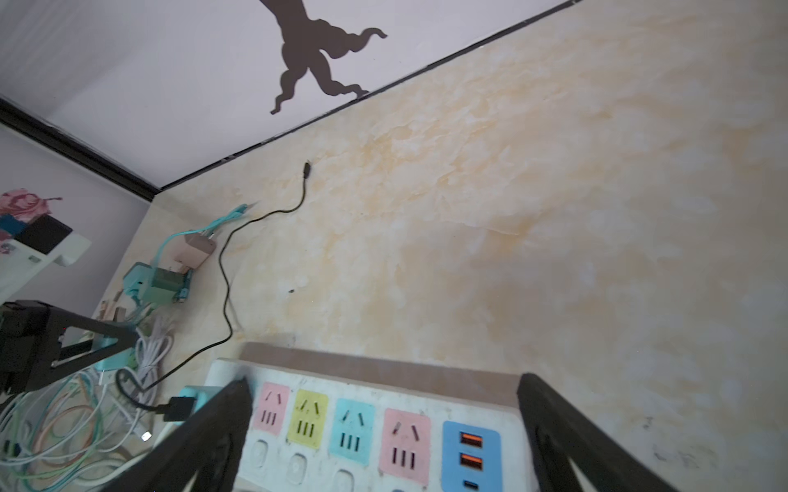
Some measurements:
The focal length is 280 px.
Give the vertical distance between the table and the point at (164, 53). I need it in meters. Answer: about 0.175 m
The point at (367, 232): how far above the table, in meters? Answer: about 0.000 m
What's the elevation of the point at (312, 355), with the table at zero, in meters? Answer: about 0.000 m
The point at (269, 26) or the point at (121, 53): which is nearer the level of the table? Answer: the point at (269, 26)
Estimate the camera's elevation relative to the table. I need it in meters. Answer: about 0.234 m
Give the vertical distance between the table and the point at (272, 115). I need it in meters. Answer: about 0.018 m
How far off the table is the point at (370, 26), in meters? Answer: about 0.061 m
